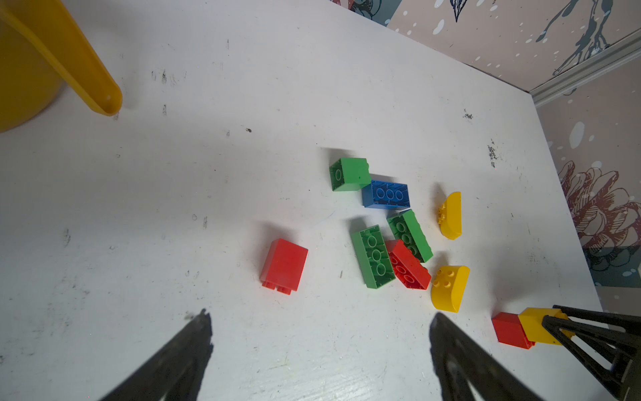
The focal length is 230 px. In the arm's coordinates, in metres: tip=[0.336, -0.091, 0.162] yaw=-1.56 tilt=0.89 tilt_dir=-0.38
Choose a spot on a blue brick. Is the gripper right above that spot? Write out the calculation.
Blue brick: pixel (384, 195)
Spot straight below the gripper: (255, 299)
Offset right in the picture ~ 0.152 m
Offset up in the picture ~ 0.114 m
Picture right, in the arm's axes = (cos(yaw), sin(yaw)) = (cos(-1.56), sin(-1.56)) = (0.011, -1.000)
Picture up, in the arm's axes = (-sin(yaw), cos(yaw)) = (1.000, 0.011)
Move = offset right * picture right + offset up * picture up = 0.152 * (0.011, -1.000) + 0.114 * (1.000, 0.011) = (0.116, -0.151) m
New position = tip + move = (0.336, -0.091) + (0.116, -0.151) = (0.452, -0.242) m
Distance to move = sqrt(0.116**2 + (-0.151)**2) = 0.190 m
Lined up (within 0.02 m)? 0.190 >= 0.02, so no
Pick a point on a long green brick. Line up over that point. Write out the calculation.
Long green brick: pixel (404, 224)
Spot straight below the gripper: (255, 299)
Offset right in the picture ~ 0.181 m
Offset up in the picture ~ 0.081 m
Picture right, in the arm's axes = (cos(yaw), sin(yaw)) = (cos(-1.56), sin(-1.56)) = (0.011, -1.000)
Picture up, in the arm's axes = (-sin(yaw), cos(yaw)) = (1.000, 0.011)
Move = offset right * picture right + offset up * picture up = 0.181 * (0.011, -1.000) + 0.081 * (1.000, 0.011) = (0.083, -0.180) m
New position = tip + move = (0.336, -0.091) + (0.083, -0.180) = (0.419, -0.271) m
Distance to move = sqrt(0.083**2 + (-0.180)**2) = 0.198 m
Lined up before the move (within 0.02 m)? 0.198 >= 0.02, so no
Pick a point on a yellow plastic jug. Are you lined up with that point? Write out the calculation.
Yellow plastic jug: pixel (52, 61)
Spot straight below the gripper: (255, 299)
Offset right in the picture ~ -0.145 m
Offset up in the picture ~ 0.131 m
Picture right, in the arm's axes = (cos(yaw), sin(yaw)) = (cos(-1.56), sin(-1.56)) = (0.011, -1.000)
Picture up, in the arm's axes = (-sin(yaw), cos(yaw)) = (1.000, 0.011)
Move = offset right * picture right + offset up * picture up = -0.145 * (0.011, -1.000) + 0.131 * (1.000, 0.011) = (0.129, 0.146) m
New position = tip + move = (0.336, -0.091) + (0.129, 0.146) = (0.465, 0.055) m
Distance to move = sqrt(0.129**2 + 0.146**2) = 0.195 m
Lined up (within 0.02 m)? 0.195 >= 0.02, so no
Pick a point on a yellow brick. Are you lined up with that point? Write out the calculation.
Yellow brick: pixel (448, 284)
Spot straight below the gripper: (255, 299)
Offset right in the picture ~ 0.246 m
Offset up in the picture ~ 0.010 m
Picture right, in the arm's axes = (cos(yaw), sin(yaw)) = (cos(-1.56), sin(-1.56)) = (0.011, -1.000)
Picture up, in the arm's axes = (-sin(yaw), cos(yaw)) = (1.000, 0.011)
Move = offset right * picture right + offset up * picture up = 0.246 * (0.011, -1.000) + 0.010 * (1.000, 0.011) = (0.013, -0.246) m
New position = tip + move = (0.336, -0.091) + (0.013, -0.246) = (0.349, -0.337) m
Distance to move = sqrt(0.013**2 + (-0.246)**2) = 0.246 m
Lined up (within 0.02 m)? 0.246 >= 0.02, so no
